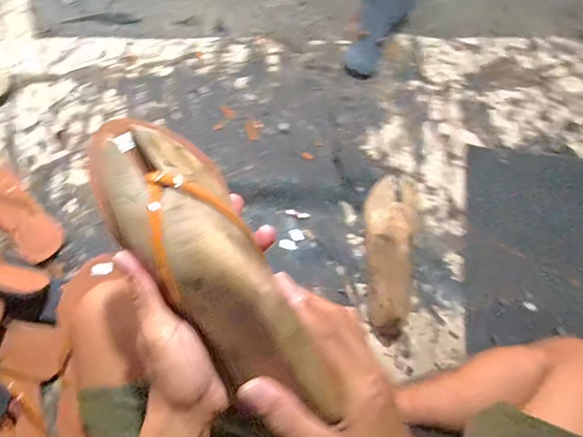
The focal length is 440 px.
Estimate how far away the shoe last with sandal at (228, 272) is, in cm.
30.5
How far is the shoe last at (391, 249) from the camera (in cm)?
65.6
